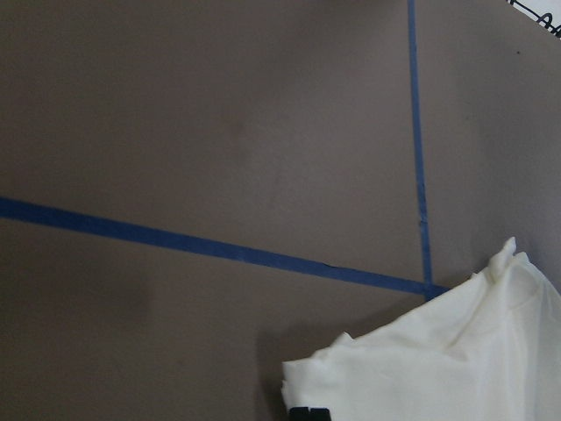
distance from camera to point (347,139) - 338 mm.
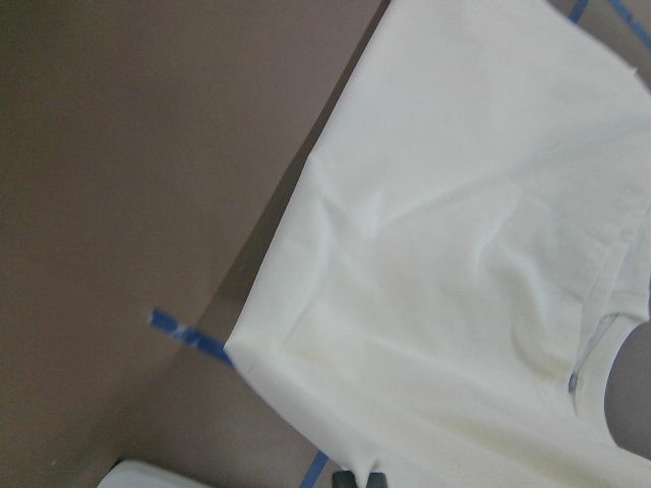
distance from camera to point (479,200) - 368 mm.
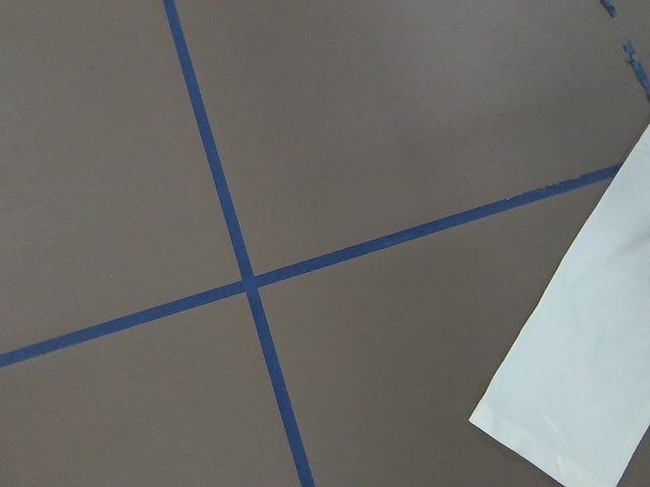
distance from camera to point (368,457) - 369 mm.
